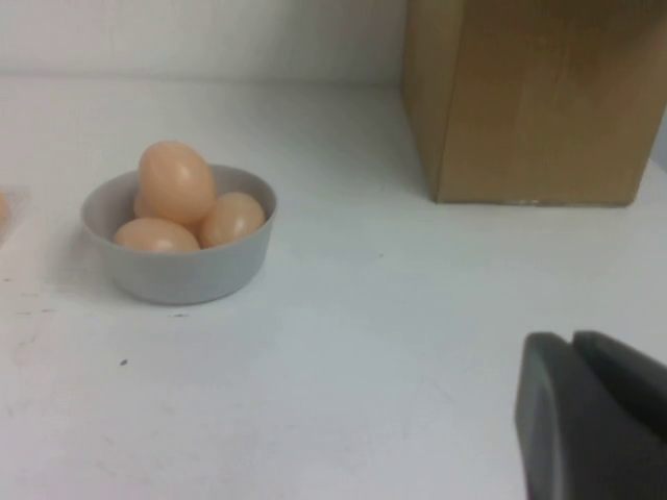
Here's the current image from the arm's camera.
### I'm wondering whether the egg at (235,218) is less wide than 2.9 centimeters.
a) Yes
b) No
b

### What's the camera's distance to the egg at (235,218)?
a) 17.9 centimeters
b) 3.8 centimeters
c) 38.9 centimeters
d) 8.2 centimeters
c

